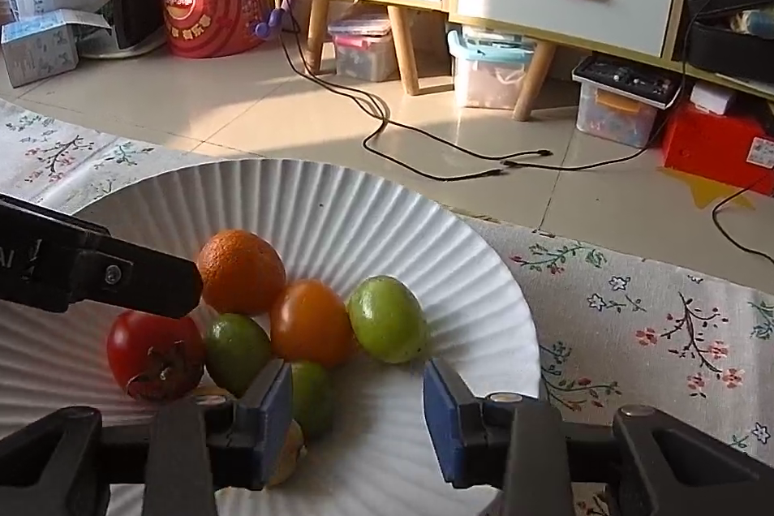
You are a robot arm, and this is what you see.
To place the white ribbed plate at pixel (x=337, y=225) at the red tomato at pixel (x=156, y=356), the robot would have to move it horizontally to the left in the image.
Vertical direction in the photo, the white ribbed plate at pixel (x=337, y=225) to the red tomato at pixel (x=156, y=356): down.
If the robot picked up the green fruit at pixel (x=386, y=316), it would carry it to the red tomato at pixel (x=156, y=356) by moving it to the left in the frame.
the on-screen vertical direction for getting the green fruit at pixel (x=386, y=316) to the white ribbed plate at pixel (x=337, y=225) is up
